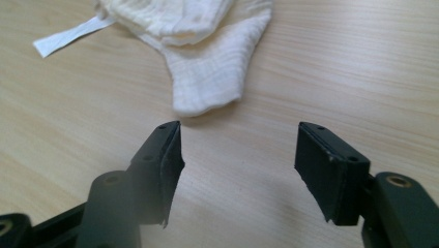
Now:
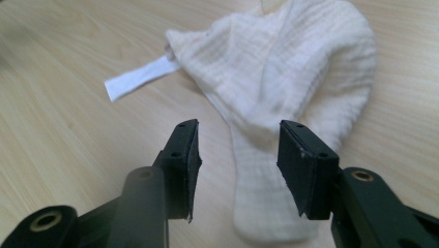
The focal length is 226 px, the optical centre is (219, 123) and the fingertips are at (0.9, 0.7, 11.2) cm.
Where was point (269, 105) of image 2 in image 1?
[190, 16]
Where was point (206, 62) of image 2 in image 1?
[135, 7]
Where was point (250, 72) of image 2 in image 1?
[175, 10]
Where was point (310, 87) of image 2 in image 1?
[222, 2]
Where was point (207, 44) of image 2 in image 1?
out of view
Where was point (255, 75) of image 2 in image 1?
[179, 12]
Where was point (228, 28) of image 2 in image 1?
out of view
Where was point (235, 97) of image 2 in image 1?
[164, 26]
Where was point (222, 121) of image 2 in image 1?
[155, 52]
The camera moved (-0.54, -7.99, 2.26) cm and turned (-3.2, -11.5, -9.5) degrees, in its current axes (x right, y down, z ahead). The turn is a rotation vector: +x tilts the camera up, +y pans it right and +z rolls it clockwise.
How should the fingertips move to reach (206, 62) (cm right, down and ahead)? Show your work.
Match in image 1: (135, 7)
Lens distortion: small
With the camera's turn undone = (135, 7) rotated by (3.2, 11.5, 9.5) degrees = (202, -12)
Disparity in y = -12 - 62 = -74 px
Pixels from centre = -12 - 123 = -135 px
Depth = (focal length * move down - pixels from centre * move ahead) / disparity = (226 * (-7.99) - (-135) * 2.26) / (-74) = (-1805.74 - (-305.1)) / (-74) = -1500.64 / (-74) = 20.3 cm
Right of the camera = (x - centre x) * depth / focal length = (206 - 219) * 20.3 / 226 = -1.2 cm
Down from the camera = (y - centre y) * depth / focal length = (62 - 123) * 20.3 / 226 = -5.5 cm
Offset = (right, down, depth) - fingertips = (-1.2, -5.5, 20.3) - (0.9, 0.7, 11.2) = (-2.1, -6.2, 9.1) cm
Between the fingers? no
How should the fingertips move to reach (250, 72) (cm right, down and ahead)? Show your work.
Match in image 1: (175, 10)
Lens distortion: small
With the camera's turn undone = (175, 10) rotated by (3.2, 11.5, 9.5) degrees = (241, -7)
Disparity in y = -7 - 72 = -79 px
Pixels from centre = -7 - 123 = -130 px
Depth = (focal length * move down - pixels from centre * move ahead) / disparity = (226 * (-7.99) - (-130) * 2.26) / (-79) = (-1805.74 - (-293.8)) / (-79) = -1511.94 / (-79) = 19.1 cm
Right of the camera = (x - centre x) * depth / focal length = (250 - 219) * 19.1 / 226 = 2.6 cm
Down from the camera = (y - centre y) * depth / focal length = (72 - 123) * 19.1 / 226 = -4.3 cm
Offset = (right, down, depth) - fingertips = (2.6, -4.3, 19.1) - (0.9, 0.7, 11.2) = (1.7, -5.0, 7.9) cm
Between the fingers? no
